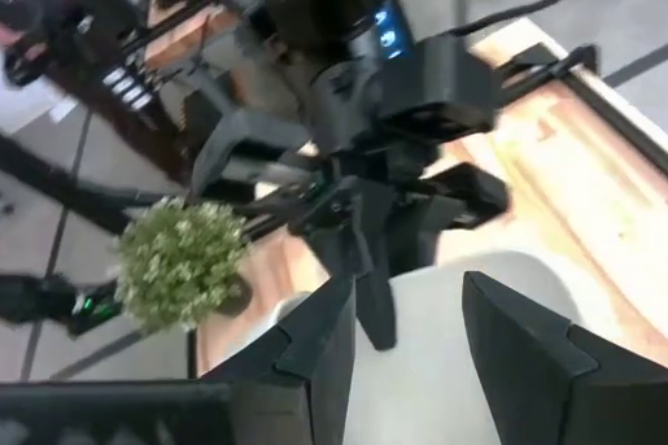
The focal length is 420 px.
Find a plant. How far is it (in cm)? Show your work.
Location: (180, 248)
Edge pixels: (179, 324), (182, 200)
Apparent size = √((182 - 179)² + (324 - 200)²) = 124 px
Actual size ≈ 16.9 cm
Distance = focal length × actual size / apparent size = 420 × 16.9 / 124 = 57.2 cm
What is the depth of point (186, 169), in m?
1.888
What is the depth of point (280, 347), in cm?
6.8
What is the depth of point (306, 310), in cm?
8.1
